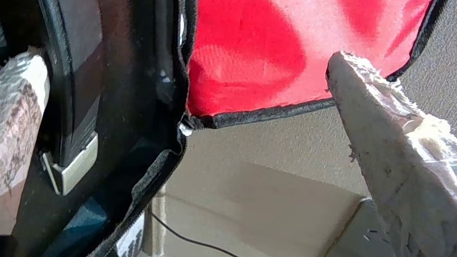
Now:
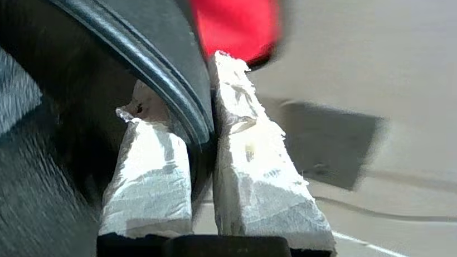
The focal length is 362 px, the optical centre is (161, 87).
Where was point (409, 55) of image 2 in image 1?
out of view
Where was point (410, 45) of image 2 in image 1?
out of view
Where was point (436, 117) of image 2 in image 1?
out of view
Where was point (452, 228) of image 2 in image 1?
out of view
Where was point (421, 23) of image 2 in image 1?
out of view
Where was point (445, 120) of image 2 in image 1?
out of view
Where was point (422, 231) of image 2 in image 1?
out of view
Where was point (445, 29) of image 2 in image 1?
out of view
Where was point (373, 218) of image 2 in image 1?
out of view
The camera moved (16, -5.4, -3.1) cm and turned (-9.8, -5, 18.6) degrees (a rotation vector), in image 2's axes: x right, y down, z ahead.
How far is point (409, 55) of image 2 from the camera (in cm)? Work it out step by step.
Match in image 1: out of view, so can't triangulate
Estimated depth: about 29.0 cm
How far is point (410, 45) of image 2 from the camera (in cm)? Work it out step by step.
Match in image 1: out of view, so can't triangulate
Estimated depth: about 28.2 cm
